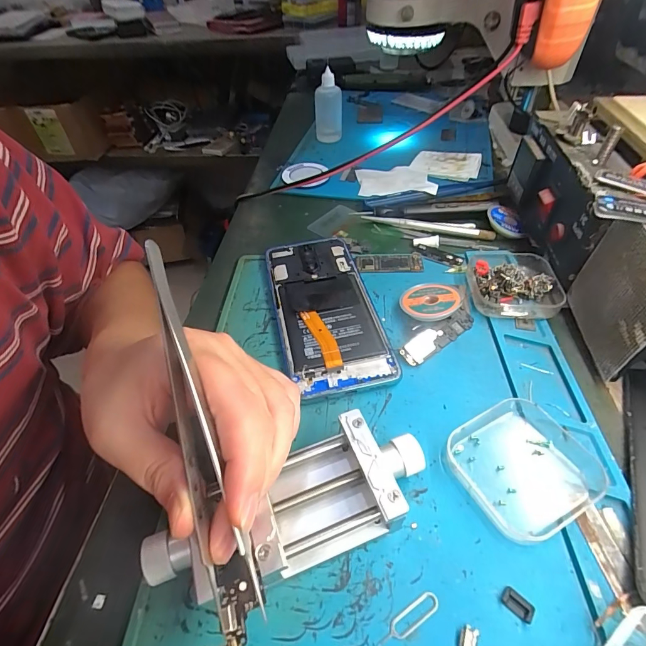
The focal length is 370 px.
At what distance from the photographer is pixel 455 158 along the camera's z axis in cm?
43.5

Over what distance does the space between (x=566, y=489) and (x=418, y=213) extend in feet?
0.866

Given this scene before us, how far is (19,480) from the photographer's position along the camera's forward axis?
27.9 cm

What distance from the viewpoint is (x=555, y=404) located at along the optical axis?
0.234 meters

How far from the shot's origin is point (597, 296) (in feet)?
0.818

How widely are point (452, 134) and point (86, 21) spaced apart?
1065 millimetres

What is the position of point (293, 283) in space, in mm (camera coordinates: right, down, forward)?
(-24, -33, 309)

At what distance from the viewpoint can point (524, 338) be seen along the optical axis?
0.268 m

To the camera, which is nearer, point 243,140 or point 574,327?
point 574,327

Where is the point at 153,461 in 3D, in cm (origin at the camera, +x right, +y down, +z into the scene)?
(-7.1, 5.8, 15.5)

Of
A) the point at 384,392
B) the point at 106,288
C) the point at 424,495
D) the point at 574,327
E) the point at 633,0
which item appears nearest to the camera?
the point at 424,495

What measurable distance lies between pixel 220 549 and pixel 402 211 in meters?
0.324

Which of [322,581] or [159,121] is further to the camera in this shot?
[159,121]

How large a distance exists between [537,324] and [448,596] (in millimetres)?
189

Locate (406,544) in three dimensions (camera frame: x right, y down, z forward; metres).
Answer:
(0.042, 0.111, 0.187)

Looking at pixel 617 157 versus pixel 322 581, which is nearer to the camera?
pixel 322 581

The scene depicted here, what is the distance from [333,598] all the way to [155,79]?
136.5cm

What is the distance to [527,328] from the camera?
0.896ft

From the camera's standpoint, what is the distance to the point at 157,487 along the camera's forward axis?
152 millimetres

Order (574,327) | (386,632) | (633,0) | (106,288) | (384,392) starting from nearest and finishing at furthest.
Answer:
(386,632) < (384,392) < (574,327) < (106,288) < (633,0)

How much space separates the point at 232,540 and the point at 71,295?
0.259 metres

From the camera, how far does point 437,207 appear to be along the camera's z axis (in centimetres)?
36.7

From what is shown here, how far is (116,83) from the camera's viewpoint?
40.72 inches
